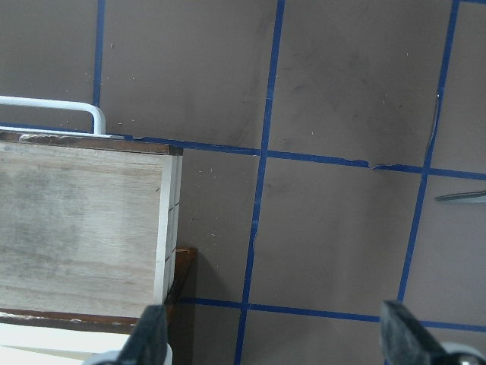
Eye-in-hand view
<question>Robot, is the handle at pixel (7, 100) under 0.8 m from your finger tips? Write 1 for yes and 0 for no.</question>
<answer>1</answer>
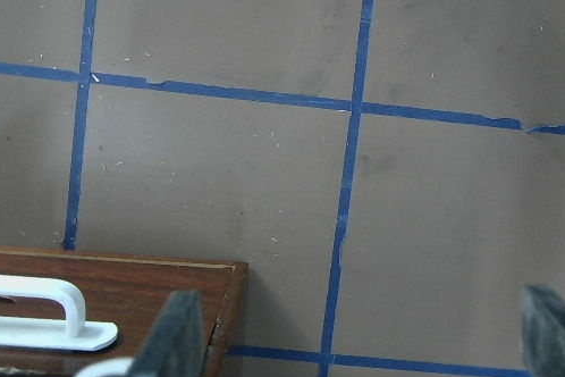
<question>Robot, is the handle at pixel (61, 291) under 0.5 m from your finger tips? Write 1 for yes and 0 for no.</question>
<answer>1</answer>
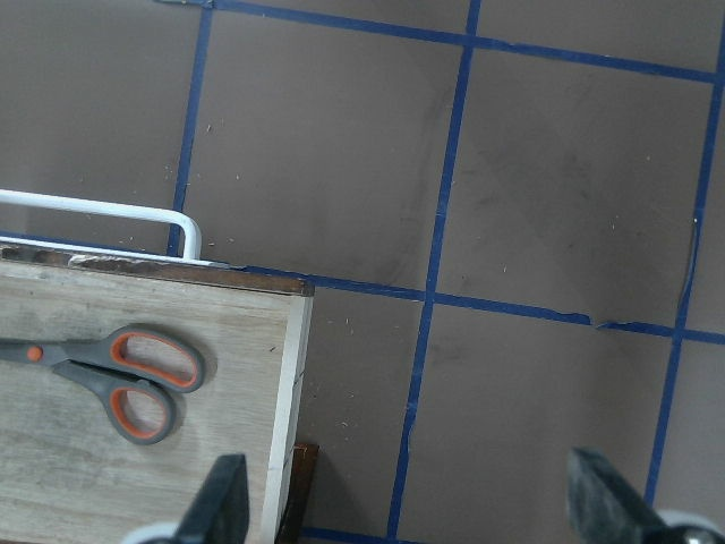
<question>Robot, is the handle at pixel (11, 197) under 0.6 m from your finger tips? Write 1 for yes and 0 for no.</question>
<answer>1</answer>
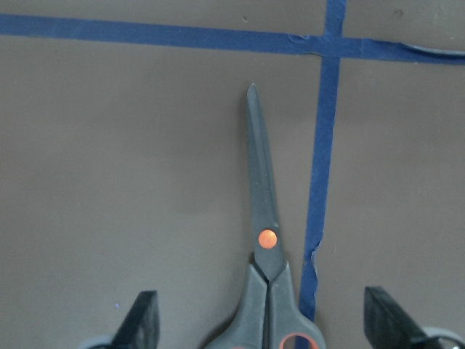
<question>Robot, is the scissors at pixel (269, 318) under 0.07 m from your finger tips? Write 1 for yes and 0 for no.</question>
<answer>1</answer>
